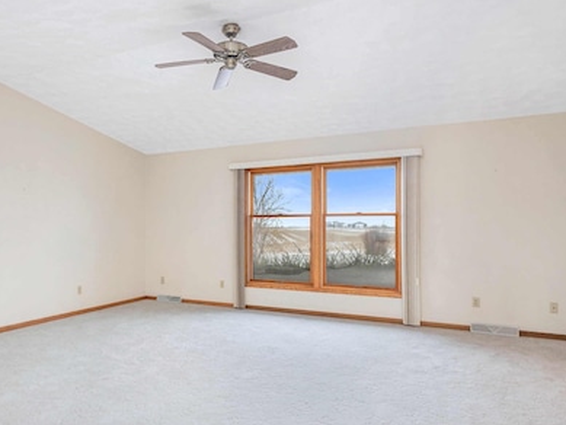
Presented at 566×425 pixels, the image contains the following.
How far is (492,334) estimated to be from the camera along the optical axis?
5.12 metres

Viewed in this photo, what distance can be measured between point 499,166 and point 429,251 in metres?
1.19

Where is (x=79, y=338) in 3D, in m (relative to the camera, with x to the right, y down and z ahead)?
(-2.22, 1.37, 4.49)

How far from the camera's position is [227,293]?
648 cm

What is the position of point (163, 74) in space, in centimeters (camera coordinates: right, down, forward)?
(-128, -145, 458)

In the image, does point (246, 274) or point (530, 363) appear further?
point (246, 274)

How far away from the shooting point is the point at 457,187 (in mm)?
5393

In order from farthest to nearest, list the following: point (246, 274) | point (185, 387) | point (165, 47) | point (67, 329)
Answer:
point (246, 274) → point (67, 329) → point (165, 47) → point (185, 387)

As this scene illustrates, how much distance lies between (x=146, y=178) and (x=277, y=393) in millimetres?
4839

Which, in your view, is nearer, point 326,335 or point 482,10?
point 482,10

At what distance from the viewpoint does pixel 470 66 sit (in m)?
4.30

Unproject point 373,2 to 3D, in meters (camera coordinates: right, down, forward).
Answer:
(0.64, -1.56, 3.43)

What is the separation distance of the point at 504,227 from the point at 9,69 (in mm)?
5569

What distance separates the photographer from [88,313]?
18.8ft

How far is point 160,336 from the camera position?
4644 millimetres

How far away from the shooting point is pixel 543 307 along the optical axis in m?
5.07

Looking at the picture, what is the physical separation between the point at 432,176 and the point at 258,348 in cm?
290

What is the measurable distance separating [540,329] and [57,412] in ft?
15.8

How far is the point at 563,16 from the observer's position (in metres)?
3.59

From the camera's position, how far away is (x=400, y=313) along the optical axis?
218 inches

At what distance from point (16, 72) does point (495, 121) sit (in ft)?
17.2

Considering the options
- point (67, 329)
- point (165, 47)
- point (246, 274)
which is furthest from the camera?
point (246, 274)
